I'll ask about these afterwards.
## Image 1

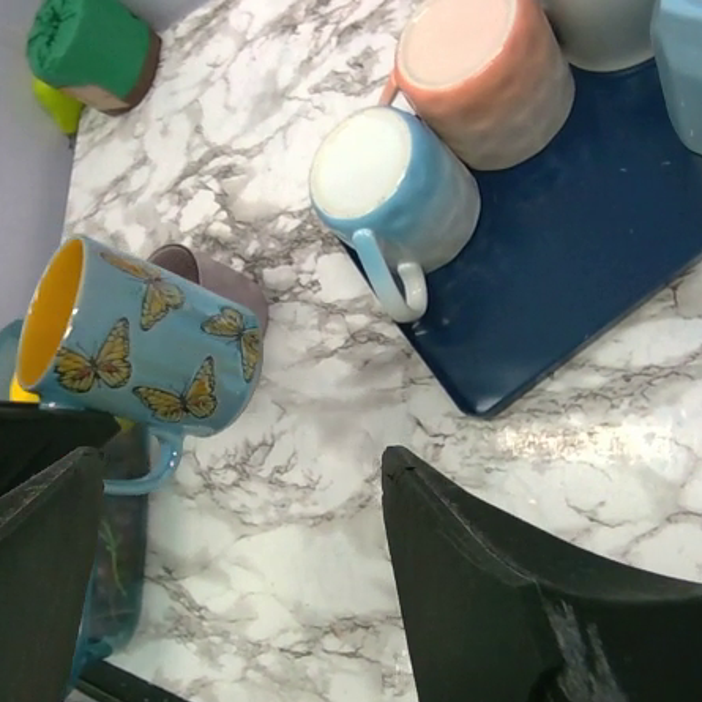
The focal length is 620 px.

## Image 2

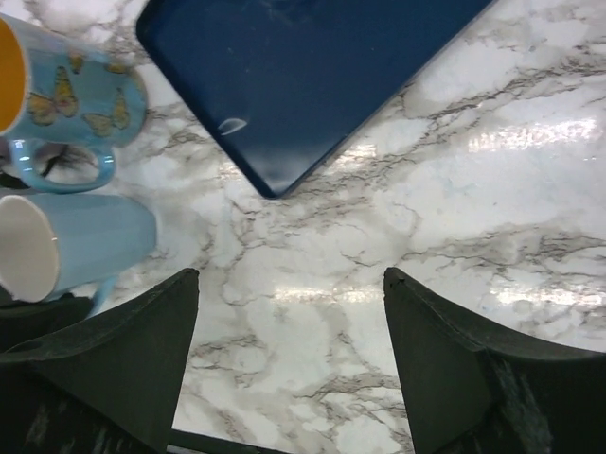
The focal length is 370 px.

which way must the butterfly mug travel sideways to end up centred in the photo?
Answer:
right
